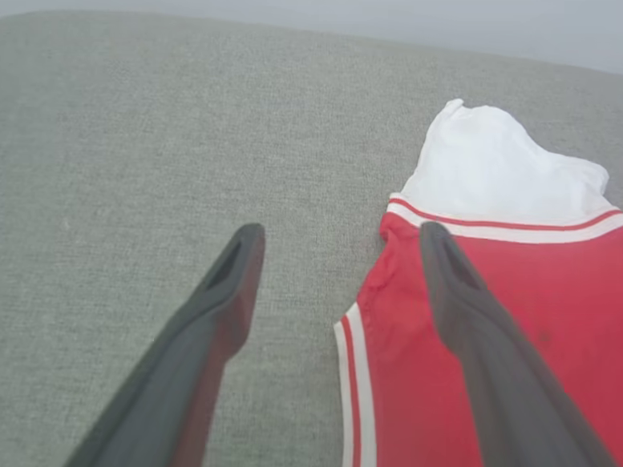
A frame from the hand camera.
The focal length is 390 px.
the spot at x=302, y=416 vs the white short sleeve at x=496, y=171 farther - The white short sleeve at x=496, y=171
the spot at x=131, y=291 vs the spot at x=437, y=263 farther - The spot at x=131, y=291
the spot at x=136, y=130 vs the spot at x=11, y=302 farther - The spot at x=136, y=130
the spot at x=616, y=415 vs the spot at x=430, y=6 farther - The spot at x=430, y=6
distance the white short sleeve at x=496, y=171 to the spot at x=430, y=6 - 350 mm
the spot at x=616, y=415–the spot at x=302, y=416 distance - 158 mm
